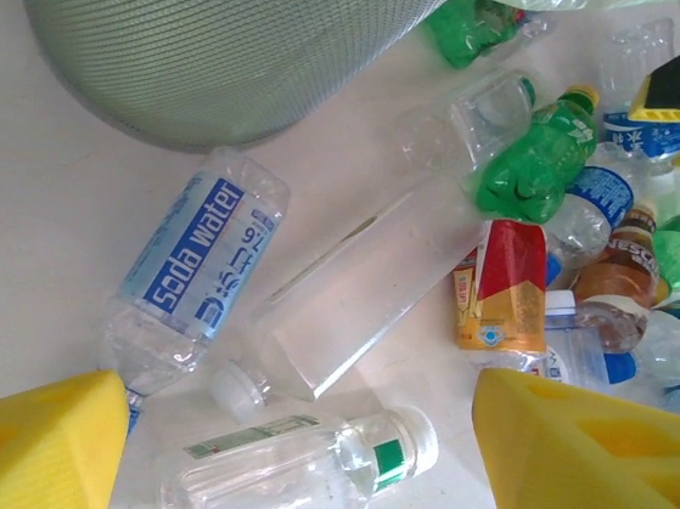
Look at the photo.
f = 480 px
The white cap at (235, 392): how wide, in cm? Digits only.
3.0

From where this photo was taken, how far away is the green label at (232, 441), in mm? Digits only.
253

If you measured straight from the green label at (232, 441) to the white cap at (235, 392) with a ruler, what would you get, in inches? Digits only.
1.0

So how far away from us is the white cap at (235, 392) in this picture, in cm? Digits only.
25.4

